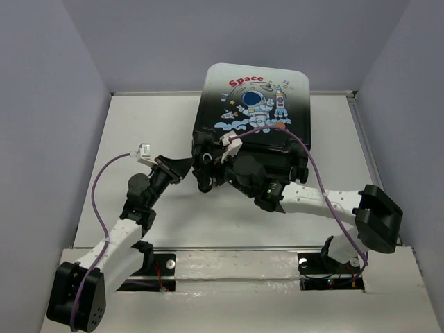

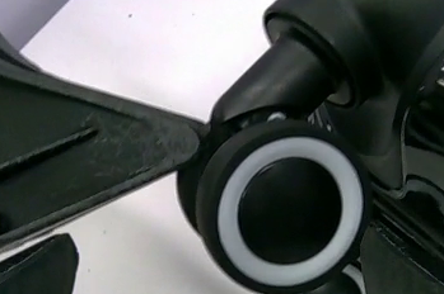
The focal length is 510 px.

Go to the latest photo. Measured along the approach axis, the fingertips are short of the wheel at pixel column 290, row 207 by 7mm.
